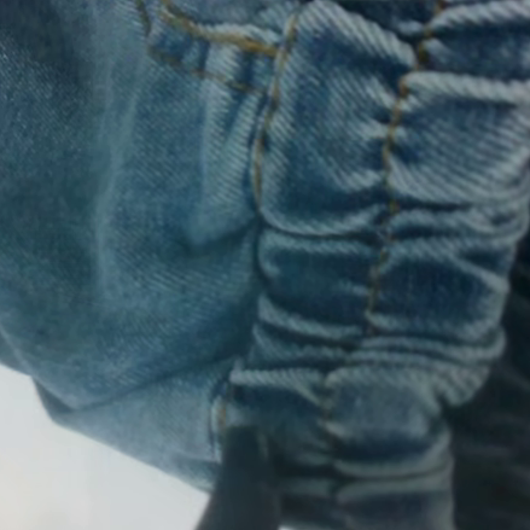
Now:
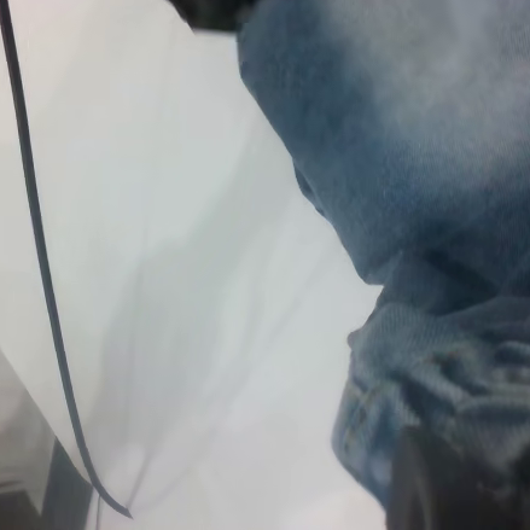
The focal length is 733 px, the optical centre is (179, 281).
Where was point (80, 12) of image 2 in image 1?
out of view
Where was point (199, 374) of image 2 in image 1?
out of view
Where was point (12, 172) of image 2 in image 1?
out of view
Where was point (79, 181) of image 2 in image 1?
out of view
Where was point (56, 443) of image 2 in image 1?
out of view
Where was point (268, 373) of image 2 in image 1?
out of view
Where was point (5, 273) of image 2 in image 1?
out of view
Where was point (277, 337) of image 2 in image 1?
out of view
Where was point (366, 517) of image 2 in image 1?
out of view
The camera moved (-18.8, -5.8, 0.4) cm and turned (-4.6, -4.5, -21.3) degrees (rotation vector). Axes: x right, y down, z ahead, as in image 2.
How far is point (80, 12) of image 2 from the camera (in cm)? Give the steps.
In image 1: out of view, so can't triangulate
Depth by eye ≈ 63.3 cm
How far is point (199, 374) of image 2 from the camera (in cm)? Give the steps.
In image 1: out of view, so can't triangulate
Depth by eye ≈ 48.0 cm
